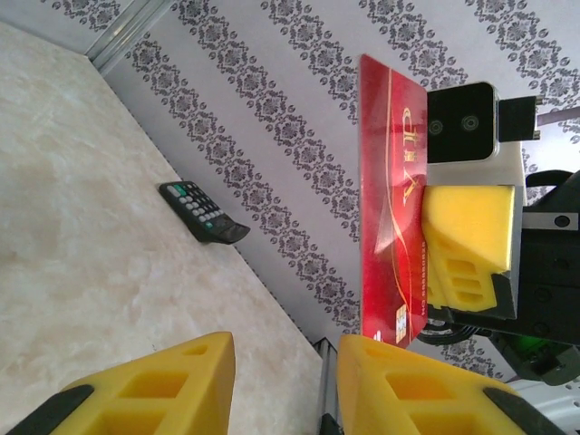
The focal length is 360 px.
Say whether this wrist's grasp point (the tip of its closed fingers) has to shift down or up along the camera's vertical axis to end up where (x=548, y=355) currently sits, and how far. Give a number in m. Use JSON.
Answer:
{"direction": "down", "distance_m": 0.062}

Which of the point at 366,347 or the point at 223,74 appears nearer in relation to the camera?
the point at 366,347

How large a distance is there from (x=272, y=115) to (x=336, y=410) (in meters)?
0.523

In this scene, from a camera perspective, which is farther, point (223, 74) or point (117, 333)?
point (223, 74)

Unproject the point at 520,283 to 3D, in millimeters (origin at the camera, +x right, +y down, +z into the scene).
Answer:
(111, 29, 166)

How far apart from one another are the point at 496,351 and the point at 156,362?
2.419ft

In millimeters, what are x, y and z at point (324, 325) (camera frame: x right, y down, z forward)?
(83, 214, 723)

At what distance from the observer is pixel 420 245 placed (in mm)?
123

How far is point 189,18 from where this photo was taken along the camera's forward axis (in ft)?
2.246

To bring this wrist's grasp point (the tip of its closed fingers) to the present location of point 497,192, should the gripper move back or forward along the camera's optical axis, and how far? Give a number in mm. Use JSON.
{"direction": "forward", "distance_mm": 32}

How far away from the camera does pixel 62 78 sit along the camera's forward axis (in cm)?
52.4

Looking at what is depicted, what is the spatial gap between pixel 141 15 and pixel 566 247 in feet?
2.547

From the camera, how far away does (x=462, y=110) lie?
0.632 ft

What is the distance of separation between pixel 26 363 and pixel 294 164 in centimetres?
53.2

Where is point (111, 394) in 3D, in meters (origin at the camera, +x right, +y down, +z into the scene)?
(-0.030, 0.030, 0.061)

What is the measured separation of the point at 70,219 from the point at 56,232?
1.08 inches

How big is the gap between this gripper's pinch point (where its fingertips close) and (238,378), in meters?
0.357

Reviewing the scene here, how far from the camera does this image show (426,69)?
627mm

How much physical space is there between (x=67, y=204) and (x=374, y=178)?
370 mm

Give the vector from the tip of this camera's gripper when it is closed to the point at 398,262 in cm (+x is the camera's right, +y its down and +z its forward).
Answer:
(3.3, -2.2, 1.3)

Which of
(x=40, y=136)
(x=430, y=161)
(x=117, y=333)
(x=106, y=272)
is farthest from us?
(x=40, y=136)

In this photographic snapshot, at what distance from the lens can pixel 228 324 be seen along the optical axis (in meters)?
0.471

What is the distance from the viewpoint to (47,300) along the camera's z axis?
27.9cm

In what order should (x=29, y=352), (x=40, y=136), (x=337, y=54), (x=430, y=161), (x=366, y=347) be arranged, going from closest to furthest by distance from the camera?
1. (x=366, y=347)
2. (x=430, y=161)
3. (x=29, y=352)
4. (x=40, y=136)
5. (x=337, y=54)

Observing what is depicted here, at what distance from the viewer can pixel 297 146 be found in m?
0.684

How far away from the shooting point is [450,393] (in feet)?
0.208

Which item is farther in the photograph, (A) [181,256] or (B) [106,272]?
(A) [181,256]
